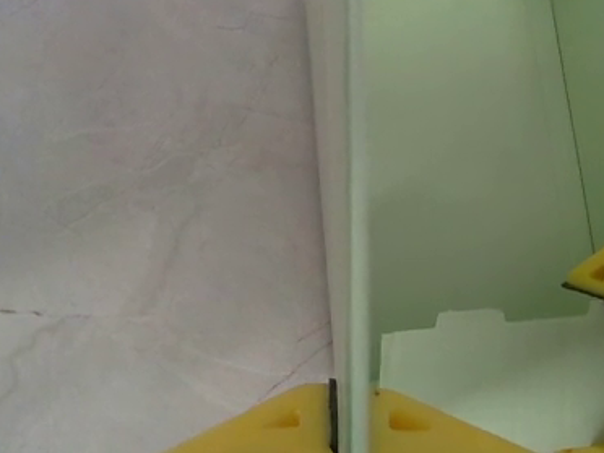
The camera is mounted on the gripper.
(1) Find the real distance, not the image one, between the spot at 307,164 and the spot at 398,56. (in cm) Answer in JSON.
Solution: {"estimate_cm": 5.4}
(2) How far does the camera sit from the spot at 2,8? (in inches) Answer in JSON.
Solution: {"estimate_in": 8.6}
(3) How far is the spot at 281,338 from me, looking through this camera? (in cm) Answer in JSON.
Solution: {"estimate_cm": 21.5}
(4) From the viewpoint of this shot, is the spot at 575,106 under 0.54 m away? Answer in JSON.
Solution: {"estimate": true}
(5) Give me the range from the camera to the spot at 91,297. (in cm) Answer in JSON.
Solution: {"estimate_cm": 20.8}
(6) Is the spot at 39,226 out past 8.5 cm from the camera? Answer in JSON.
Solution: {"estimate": true}
